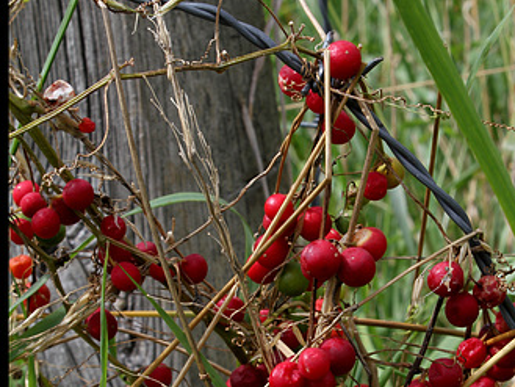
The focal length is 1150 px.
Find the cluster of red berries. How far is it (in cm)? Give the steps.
Pixel: (110, 249)
Edge pixels: (13, 190), (171, 370)
Apparent size = √((171 − 13)² + (370 − 190)²) = 240 px
Real size ≈ 6.8 cm
Depth = focal length × real size ÷ apparent size = 1150 × 6.8 ÷ 240 = 32.6 cm
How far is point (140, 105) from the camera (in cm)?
43.5
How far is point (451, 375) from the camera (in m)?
0.305
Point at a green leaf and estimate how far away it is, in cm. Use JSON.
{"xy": [495, 174], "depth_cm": 26.4}
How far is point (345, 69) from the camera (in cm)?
28.5
